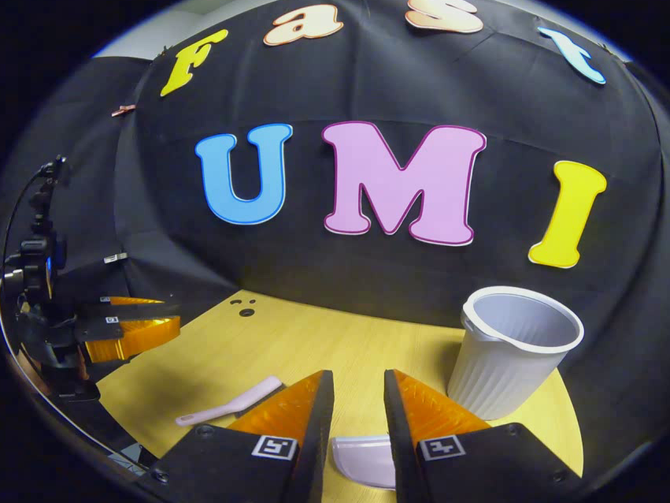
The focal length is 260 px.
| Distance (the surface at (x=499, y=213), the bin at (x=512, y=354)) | 35.4 cm. |
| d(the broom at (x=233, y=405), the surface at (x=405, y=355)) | 42.9 cm. |
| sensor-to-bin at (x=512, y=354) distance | 26.4 cm. |
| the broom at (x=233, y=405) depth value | 39.1 cm. |
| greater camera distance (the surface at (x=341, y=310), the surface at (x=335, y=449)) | The surface at (x=341, y=310). |
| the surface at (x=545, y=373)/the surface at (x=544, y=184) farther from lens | The surface at (x=544, y=184). |
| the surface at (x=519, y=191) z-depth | 43.0 cm. |
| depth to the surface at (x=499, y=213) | 46.8 cm. |
